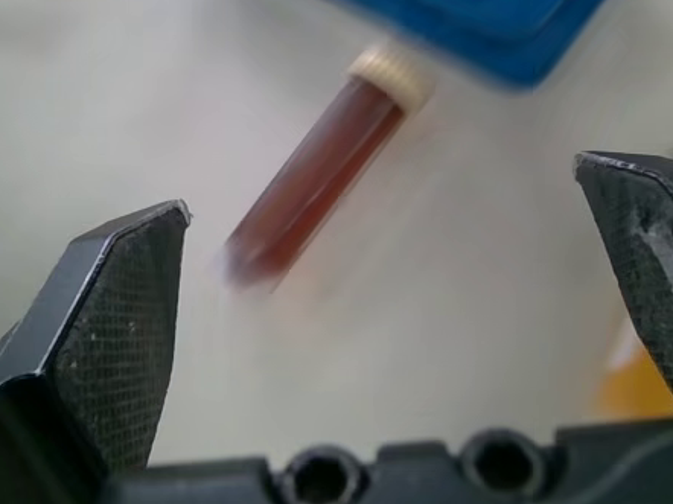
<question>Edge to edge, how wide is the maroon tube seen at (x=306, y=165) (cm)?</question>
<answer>roughly 2.7 centimeters</answer>
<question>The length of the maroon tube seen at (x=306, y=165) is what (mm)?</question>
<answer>roughly 125 millimeters</answer>
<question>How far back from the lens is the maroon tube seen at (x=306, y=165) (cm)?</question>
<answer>roughly 23.9 centimeters</answer>
